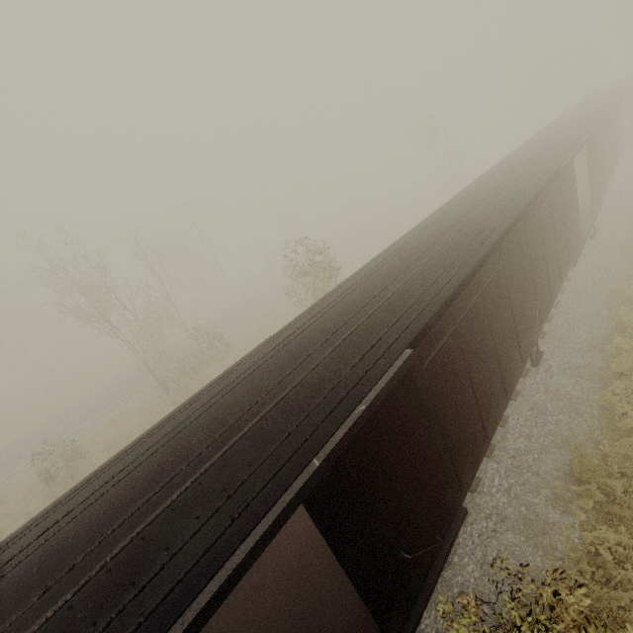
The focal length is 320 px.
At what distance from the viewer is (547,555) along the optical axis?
19.2ft

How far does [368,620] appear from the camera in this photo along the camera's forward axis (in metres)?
4.89

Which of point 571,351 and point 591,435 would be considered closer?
point 591,435

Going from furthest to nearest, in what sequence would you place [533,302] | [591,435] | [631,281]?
[631,281] > [533,302] > [591,435]

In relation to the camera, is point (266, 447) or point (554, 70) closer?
point (266, 447)

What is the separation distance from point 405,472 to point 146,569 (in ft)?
11.0

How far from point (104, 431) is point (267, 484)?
20.0 metres

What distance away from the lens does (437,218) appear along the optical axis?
9.91 m

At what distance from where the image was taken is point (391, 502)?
4.42 meters

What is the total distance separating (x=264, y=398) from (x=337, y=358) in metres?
1.22

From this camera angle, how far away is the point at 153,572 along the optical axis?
2.83 meters

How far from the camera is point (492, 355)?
6840mm

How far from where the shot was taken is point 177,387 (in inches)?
725

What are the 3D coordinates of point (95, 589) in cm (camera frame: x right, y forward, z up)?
(-200, 286, -247)

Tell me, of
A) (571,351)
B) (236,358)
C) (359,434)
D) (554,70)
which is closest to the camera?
(359,434)

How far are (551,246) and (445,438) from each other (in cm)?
807

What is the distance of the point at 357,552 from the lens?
396 centimetres

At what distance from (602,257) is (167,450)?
58.5 ft

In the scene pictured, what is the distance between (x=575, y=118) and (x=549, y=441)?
18987 millimetres

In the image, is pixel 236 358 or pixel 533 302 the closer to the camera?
pixel 533 302

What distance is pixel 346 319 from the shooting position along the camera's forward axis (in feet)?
18.5

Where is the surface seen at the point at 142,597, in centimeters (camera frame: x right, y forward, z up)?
(-148, 270, -240)
